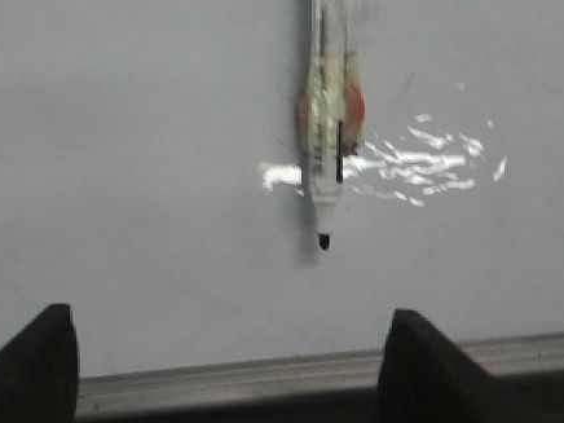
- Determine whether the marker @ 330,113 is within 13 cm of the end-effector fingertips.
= No
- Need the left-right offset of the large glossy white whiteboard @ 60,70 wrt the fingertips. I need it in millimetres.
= left by 77
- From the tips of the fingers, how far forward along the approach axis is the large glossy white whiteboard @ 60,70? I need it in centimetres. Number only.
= 19.7
